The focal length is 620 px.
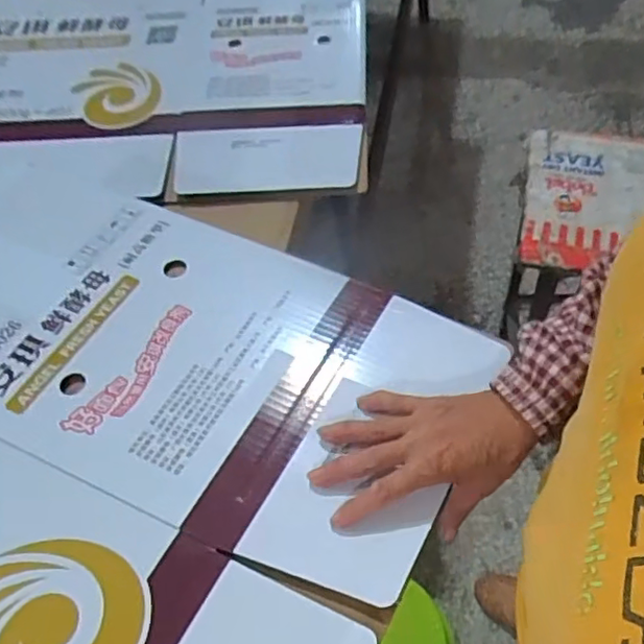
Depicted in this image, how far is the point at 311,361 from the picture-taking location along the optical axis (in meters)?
0.514

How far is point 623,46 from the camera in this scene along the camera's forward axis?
1957mm

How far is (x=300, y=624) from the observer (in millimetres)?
393

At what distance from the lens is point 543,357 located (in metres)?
0.388

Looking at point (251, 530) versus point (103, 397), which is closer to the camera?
point (251, 530)

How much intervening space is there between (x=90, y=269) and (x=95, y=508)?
22.5cm

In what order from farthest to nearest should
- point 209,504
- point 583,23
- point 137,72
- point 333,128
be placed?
point 583,23, point 137,72, point 333,128, point 209,504

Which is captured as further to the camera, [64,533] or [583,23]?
[583,23]

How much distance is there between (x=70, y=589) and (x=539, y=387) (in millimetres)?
338

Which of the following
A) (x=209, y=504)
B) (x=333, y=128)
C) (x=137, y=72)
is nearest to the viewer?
(x=209, y=504)

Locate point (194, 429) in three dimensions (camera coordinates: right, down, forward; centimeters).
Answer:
(-9.3, 8.4, 48.5)

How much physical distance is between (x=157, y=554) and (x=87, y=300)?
9.52 inches

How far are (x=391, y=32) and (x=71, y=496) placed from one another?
6.038 feet

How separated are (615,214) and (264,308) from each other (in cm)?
64.6

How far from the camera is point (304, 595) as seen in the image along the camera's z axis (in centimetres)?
40.1

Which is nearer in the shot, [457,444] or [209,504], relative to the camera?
[457,444]

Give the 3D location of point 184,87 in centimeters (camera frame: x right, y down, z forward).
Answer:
(-18.1, -31.9, 95.1)

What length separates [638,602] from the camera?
0.488ft

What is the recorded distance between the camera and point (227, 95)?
937 mm

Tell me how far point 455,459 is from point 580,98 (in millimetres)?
1763

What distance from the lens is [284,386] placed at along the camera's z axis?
0.498 metres

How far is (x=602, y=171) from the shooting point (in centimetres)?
98.7

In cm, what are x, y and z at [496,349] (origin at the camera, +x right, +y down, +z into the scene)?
(14.3, 2.3, 48.9)
